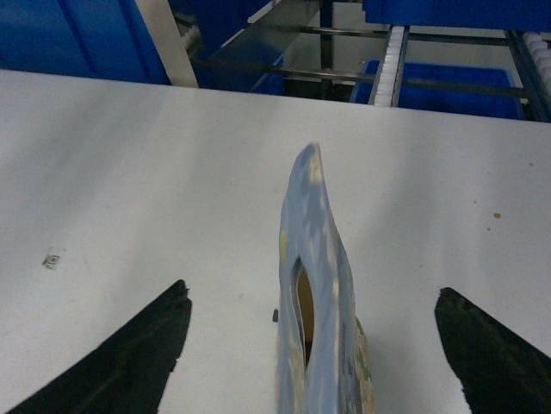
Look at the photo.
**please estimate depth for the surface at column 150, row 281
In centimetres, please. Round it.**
28cm

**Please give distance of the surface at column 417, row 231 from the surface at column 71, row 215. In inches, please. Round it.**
12in

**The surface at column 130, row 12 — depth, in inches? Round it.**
17in

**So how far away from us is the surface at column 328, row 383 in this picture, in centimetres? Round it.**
9cm

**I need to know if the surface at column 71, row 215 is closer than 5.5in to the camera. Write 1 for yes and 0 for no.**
0

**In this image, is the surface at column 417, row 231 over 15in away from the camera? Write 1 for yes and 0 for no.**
0

